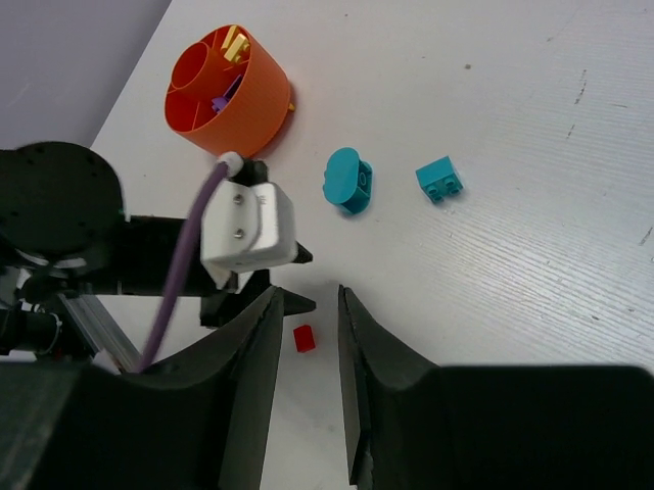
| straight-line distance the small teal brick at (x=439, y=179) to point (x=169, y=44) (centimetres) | 68.3 |
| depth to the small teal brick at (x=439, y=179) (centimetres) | 34.8 |
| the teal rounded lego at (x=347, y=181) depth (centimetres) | 40.1 |
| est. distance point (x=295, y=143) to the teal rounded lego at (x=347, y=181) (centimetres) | 13.4 |
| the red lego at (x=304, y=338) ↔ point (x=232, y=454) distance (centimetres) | 33.5 |
